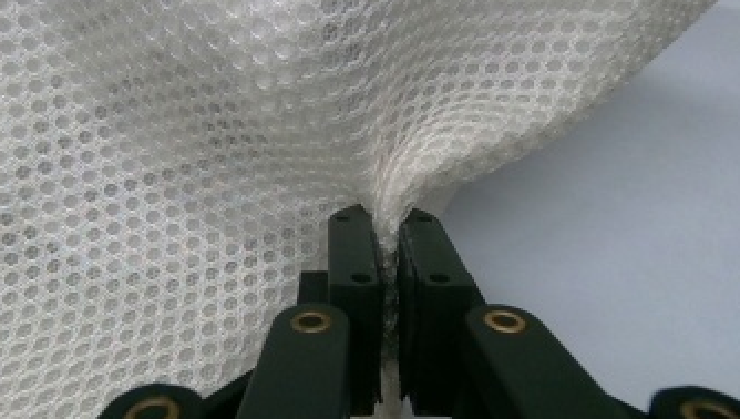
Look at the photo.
How far from the camera would you say the surface at (120,136) is? 14.0 centimeters
Depth reading at the surface at (72,262)? 13.2 centimeters
Estimate how far from the lens the surface at (233,176) is. 13.3 centimeters
What distance separates the surface at (497,360) from the camera? 6.2 centimeters
Tell me: the surface at (74,233) or the surface at (466,346), which is nearer the camera? The surface at (466,346)
Find the distance between the surface at (466,346) and the surface at (120,136). 12.0 centimeters
How far away from the viewer does the surface at (326,191) sit? 12.5 centimeters
